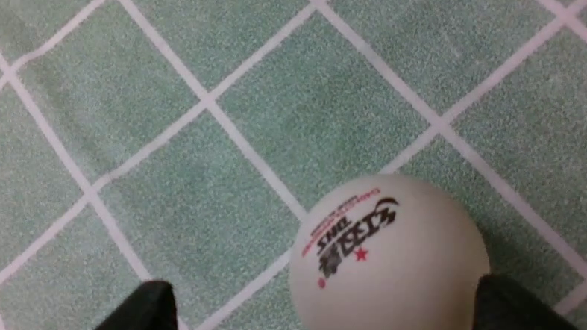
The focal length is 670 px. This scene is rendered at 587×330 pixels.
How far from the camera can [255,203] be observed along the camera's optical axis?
175mm

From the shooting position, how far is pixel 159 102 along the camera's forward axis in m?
0.190

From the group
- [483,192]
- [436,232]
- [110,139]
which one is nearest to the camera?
[436,232]

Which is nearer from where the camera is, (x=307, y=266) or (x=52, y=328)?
(x=307, y=266)

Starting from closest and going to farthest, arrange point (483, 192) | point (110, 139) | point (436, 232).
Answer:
1. point (436, 232)
2. point (483, 192)
3. point (110, 139)

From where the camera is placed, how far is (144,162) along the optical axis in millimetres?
186

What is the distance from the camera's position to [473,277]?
13.1 centimetres

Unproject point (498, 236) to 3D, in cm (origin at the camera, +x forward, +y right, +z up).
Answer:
(15.7, 4.8, -1.7)

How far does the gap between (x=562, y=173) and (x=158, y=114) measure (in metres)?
0.106

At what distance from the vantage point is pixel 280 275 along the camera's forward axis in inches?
6.60

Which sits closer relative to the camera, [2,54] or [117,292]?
[117,292]

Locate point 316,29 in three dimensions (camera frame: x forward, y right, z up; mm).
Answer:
(183, 6, 37)

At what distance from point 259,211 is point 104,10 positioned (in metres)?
0.081

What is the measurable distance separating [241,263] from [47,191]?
2.45 inches

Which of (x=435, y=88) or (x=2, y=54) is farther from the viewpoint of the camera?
(x=2, y=54)

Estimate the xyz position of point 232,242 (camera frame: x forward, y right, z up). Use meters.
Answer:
(0.173, -0.016, -0.020)

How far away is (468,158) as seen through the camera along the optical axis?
164 millimetres

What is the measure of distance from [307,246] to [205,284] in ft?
0.154

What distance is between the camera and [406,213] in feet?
0.421

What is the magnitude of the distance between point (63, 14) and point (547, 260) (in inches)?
6.06

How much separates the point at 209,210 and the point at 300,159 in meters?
0.027

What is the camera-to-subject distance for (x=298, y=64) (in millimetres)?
181

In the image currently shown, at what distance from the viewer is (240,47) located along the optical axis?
0.618ft
